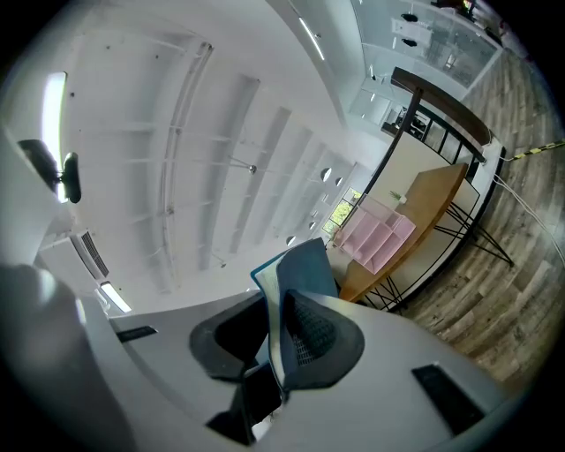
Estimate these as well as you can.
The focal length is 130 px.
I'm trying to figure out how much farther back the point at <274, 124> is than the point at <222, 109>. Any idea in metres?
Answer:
About 1.19 m
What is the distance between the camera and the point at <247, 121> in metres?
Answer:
About 2.30 m
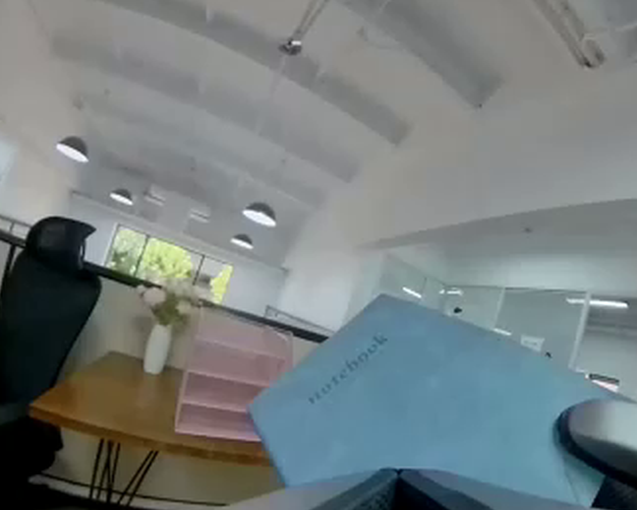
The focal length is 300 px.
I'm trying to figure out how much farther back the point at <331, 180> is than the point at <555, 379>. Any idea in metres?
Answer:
About 5.16 m
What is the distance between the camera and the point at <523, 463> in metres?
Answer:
About 0.08 m
